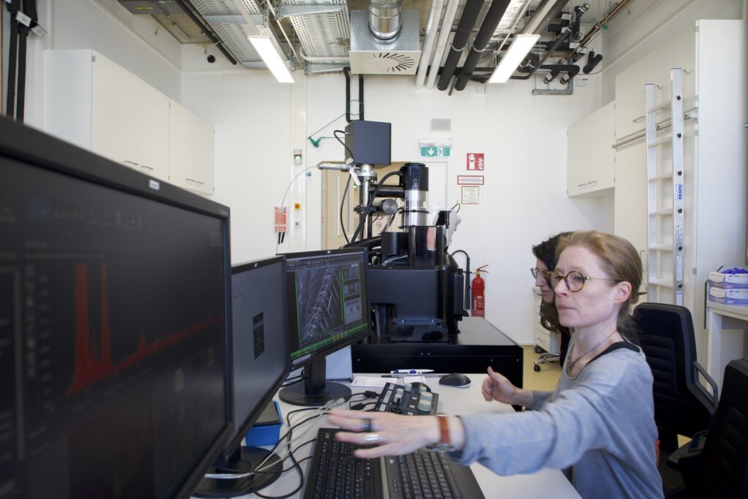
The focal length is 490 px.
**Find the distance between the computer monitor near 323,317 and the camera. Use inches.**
Approximately 62.7 inches.

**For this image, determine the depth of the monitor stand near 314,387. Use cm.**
Approximately 170.0 centimeters.

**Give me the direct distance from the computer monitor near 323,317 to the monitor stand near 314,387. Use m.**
Approximately 0.283 meters.

